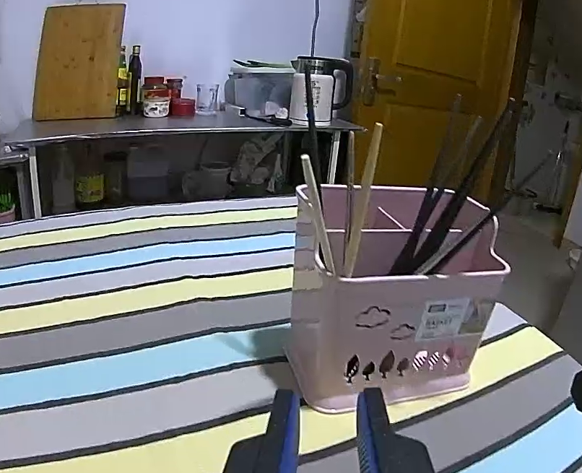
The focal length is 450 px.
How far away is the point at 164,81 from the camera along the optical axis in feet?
5.103

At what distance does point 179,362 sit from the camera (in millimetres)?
339

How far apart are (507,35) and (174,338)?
2.071 meters

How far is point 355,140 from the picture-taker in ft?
5.387

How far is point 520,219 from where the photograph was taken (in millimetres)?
3194

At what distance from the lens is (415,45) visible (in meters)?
1.587

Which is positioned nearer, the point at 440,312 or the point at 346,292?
the point at 346,292

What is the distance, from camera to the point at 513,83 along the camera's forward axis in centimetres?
297.7

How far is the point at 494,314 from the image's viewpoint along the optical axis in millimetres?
437

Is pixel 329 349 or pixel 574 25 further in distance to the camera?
pixel 574 25

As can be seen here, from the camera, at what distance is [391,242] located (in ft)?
1.020

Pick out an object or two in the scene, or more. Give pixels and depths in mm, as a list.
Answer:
- striped tabletop (7, 370): 302 mm
- pink utensil basket (390, 326): 286 mm

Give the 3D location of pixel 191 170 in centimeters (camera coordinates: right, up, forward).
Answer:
(-38.6, 26.2, 169.5)

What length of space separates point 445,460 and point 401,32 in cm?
161.4

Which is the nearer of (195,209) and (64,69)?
(195,209)

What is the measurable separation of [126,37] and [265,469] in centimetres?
170.1

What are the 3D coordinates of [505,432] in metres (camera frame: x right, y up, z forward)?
(0.161, -0.146, 0.284)

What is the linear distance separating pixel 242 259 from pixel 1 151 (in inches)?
38.69
